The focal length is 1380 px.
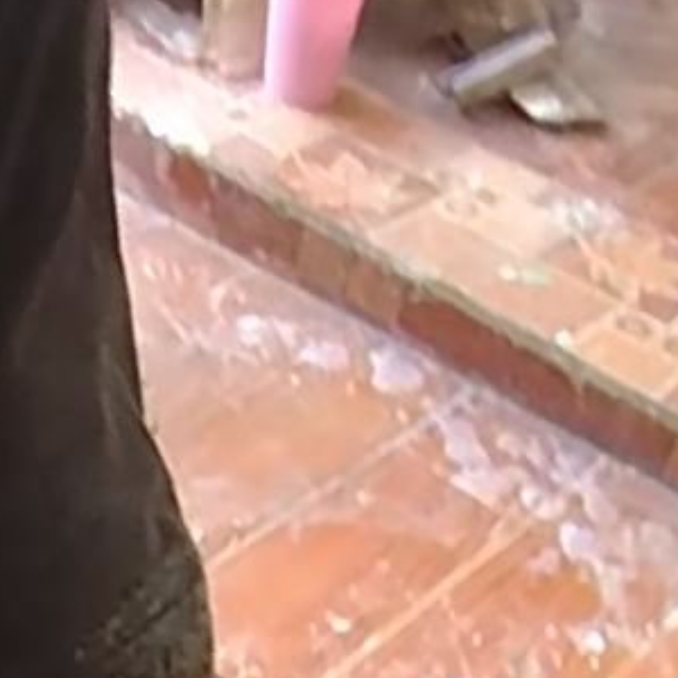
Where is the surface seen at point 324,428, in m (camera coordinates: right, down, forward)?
(-0.010, 0.058, 0.895)

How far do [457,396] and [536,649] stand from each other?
0.232 metres

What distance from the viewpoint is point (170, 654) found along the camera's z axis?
0.284 metres

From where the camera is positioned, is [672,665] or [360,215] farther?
[360,215]

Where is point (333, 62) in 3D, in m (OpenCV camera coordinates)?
(-0.005, -0.226, 1.135)

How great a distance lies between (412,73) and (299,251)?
0.288 m

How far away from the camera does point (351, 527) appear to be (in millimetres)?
810

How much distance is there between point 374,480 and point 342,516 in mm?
41

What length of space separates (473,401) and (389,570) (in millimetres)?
183

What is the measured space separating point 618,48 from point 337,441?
30.69 inches

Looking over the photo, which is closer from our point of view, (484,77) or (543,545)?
(543,545)

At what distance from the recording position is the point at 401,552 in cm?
79.6

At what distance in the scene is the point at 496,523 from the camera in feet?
2.749

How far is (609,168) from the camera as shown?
3.800ft

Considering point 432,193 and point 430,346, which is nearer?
point 430,346

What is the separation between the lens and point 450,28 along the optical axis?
1293mm

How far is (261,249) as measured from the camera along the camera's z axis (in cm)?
104.7

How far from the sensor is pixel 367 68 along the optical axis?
4.140ft

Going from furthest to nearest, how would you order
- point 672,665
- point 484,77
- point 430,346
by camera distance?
1. point 484,77
2. point 430,346
3. point 672,665

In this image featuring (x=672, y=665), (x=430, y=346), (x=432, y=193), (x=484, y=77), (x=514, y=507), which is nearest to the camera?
(x=672, y=665)

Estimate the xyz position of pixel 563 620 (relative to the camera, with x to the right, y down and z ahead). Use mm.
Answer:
(122, 154, 768)

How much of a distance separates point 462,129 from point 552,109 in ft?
0.268

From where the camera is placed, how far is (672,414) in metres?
0.872
